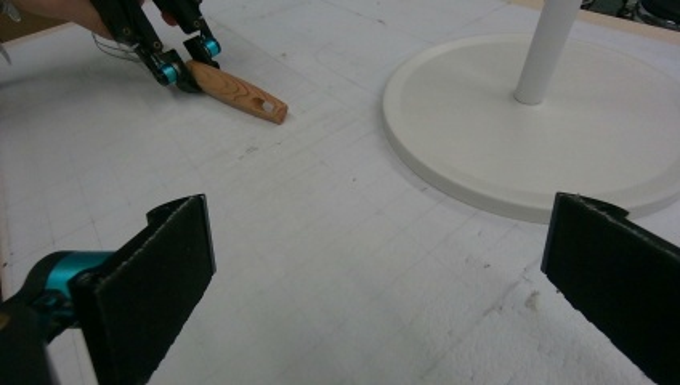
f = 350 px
How much is the width of the wooden handle? Report lengths in mm.
=> 22
